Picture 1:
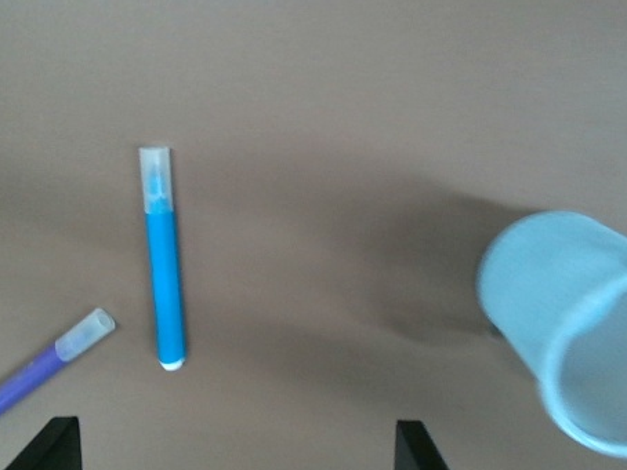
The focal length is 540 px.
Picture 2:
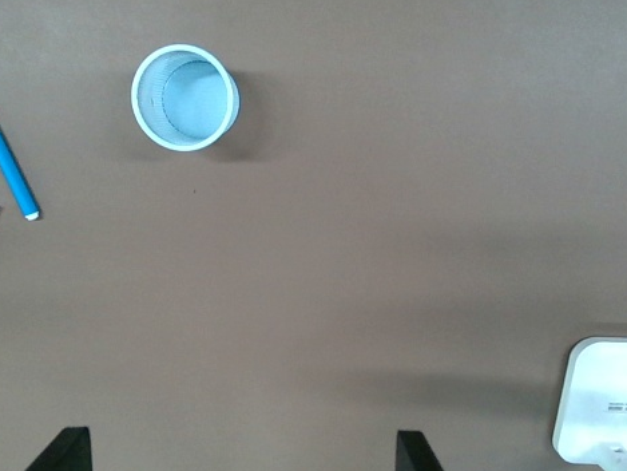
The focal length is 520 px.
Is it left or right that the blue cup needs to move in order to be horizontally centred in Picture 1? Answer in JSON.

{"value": "left"}

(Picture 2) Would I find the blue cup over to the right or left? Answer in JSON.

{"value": "left"}

